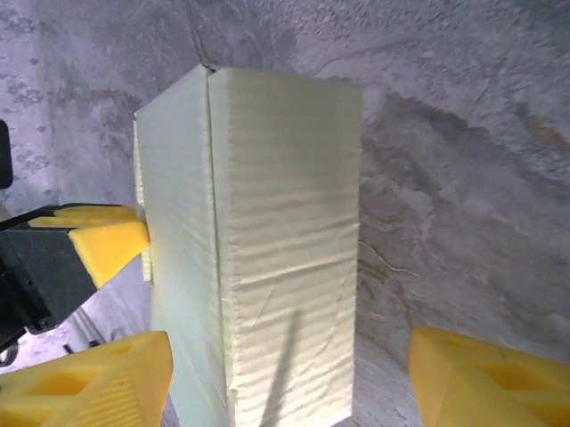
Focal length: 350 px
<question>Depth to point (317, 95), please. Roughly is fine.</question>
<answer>0.08 meters.</answer>
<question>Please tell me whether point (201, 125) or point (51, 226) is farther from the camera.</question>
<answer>Point (51, 226).</answer>
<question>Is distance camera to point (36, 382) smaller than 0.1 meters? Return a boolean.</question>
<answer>True</answer>
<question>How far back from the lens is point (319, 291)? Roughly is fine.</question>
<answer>0.09 meters.</answer>
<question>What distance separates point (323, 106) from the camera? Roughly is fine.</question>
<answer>0.08 meters.</answer>
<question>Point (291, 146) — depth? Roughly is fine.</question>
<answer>0.08 meters.</answer>
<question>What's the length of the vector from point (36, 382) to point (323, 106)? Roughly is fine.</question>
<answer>0.08 meters.</answer>
